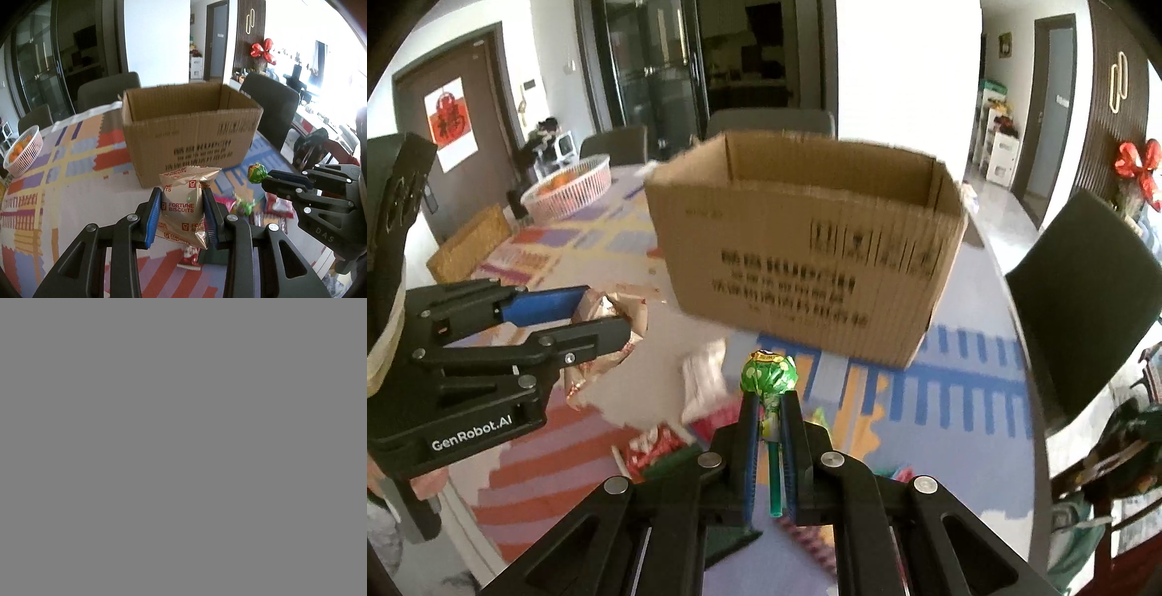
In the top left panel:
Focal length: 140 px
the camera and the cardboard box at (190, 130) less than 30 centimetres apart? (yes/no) Yes.
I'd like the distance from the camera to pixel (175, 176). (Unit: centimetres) Approx. 12.7 centimetres.
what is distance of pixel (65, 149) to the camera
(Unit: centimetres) Approx. 35.1 centimetres.
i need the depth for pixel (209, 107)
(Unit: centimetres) Approx. 34.0 centimetres.
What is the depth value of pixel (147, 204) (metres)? Approx. 0.094 metres.
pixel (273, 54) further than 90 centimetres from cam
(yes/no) Yes.
